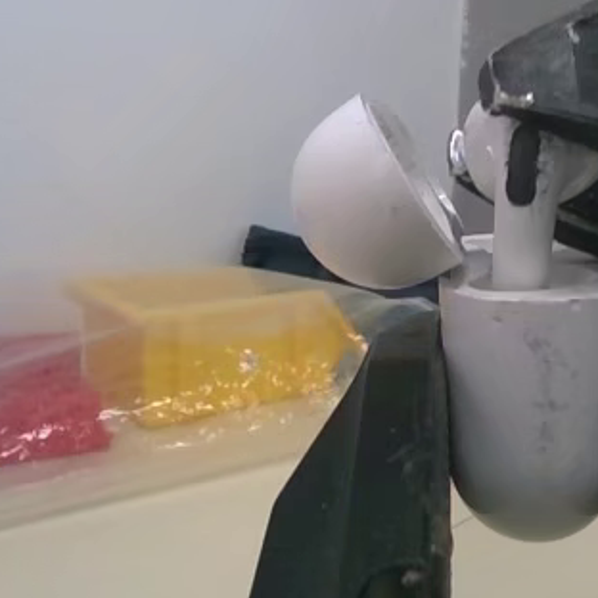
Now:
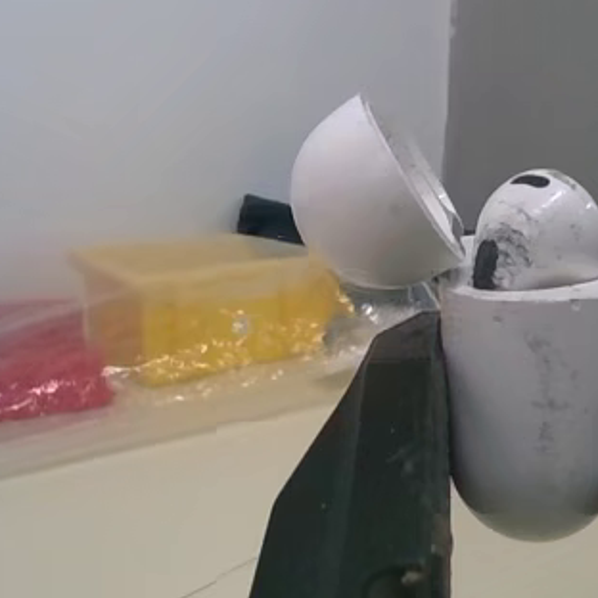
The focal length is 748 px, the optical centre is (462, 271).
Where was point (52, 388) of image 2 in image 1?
[45, 433]
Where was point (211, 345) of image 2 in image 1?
[216, 387]
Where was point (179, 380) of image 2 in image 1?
[181, 424]
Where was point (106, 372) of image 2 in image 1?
[103, 416]
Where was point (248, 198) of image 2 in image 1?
[253, 229]
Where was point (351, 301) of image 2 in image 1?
[363, 338]
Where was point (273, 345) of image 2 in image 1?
[281, 387]
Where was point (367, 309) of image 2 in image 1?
hidden
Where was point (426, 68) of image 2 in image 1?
[434, 99]
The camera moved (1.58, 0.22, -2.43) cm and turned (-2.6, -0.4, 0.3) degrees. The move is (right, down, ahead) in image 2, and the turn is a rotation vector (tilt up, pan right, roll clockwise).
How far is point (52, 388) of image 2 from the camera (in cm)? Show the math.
Same point in image 1: (45, 433)
Lens distortion: small
With the camera's turn undone = (45, 433) rotated by (2.6, 0.4, -0.3) degrees = (56, 399)
Shift in y = 399 - 388 = 11 px
Pixels from centre = 399 - 271 = 128 px
Depth = (focal length * move down - pixels from centre * move ahead) / shift = (748 * 0.22 - 128 * (-2.43)) / 11 = (164.56 - (-311.04)) / 11 = 475.6 / 11 = 43.2 cm
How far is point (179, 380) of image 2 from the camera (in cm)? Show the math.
Same point in image 1: (181, 424)
Lens distortion: small
With the camera's turn undone = (181, 424) rotated by (2.6, 0.4, -0.3) degrees = (190, 390)
Shift in x = 190 - 179 = 11 px
Pixels from centre = 190 - 462 = -272 px
Depth = (focal length * move right - pixels from centre * move ahead) / shift = (748 * 1.58 - (-272) * (-2.43)) / 11 = (1181.84 - 660.96) / 11 = 520.88 / 11 = 47.4 cm
